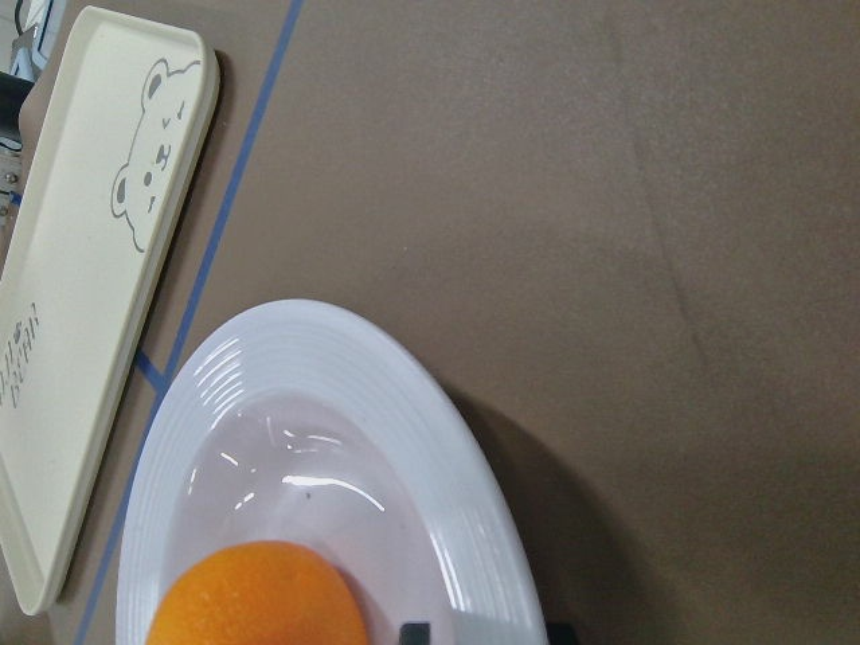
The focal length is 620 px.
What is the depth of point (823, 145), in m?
0.138
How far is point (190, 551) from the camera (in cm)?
23.7
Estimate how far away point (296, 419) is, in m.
0.207
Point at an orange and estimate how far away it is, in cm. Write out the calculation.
Location: (258, 591)
Edges: (167, 593), (350, 593)
Size in pixels = 350 - 167 = 183 px
Physical size ≈ 5.7 cm
Depth = focal length · physical size / size in pixels = 620 · 5.7 / 183 = 19.3 cm
